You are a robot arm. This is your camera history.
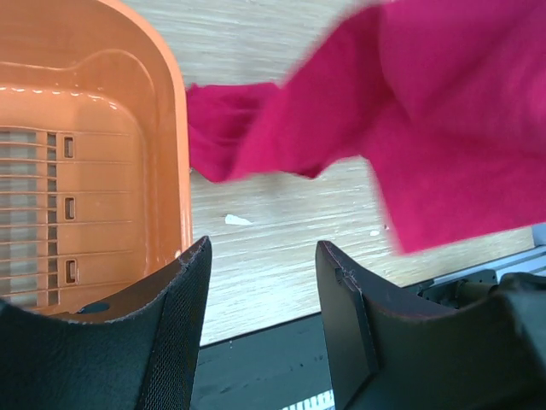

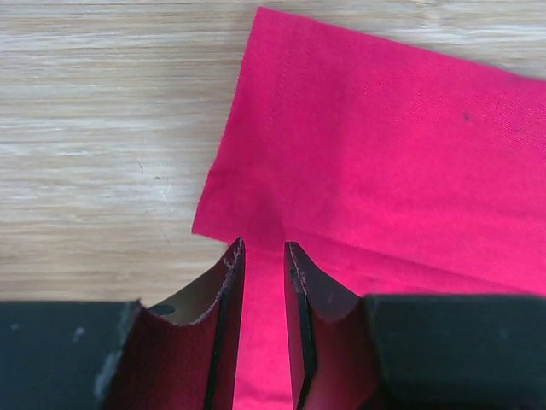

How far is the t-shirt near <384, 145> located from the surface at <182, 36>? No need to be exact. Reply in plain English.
Straight-line distance, the t-shirt near <384, 145> to the surface at <182, 36>: 10 cm.
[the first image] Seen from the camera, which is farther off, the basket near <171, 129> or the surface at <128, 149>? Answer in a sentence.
Between the surface at <128, 149> and the basket near <171, 129>, the one that lies farther from the camera is the surface at <128, 149>.
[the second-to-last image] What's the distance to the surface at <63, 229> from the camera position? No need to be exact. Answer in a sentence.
The camera sees the surface at <63, 229> at a depth of 34 cm.
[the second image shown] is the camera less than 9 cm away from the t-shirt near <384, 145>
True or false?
False.
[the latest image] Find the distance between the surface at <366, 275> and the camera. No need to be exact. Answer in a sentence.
In camera coordinates, the surface at <366, 275> has a depth of 17 cm.
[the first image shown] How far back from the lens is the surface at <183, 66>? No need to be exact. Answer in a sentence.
The image puts the surface at <183, 66> at a depth of 43 cm.
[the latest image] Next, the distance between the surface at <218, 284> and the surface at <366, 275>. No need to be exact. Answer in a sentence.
The 3D distance between the surface at <218, 284> and the surface at <366, 275> comes to 10 cm.
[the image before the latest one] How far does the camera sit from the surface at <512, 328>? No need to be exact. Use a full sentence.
The distance between the camera and the surface at <512, 328> comes out to 4 cm.
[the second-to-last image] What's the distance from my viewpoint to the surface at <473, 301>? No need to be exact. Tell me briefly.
The surface at <473, 301> is at a depth of 54 cm.
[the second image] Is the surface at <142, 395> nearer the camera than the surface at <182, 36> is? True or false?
True.
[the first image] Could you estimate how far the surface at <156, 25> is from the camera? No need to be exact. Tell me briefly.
The camera depth at the surface at <156, 25> is 42 cm.
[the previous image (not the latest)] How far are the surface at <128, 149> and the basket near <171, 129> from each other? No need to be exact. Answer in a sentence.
From the surface at <128, 149> to the basket near <171, 129> it is 14 cm.
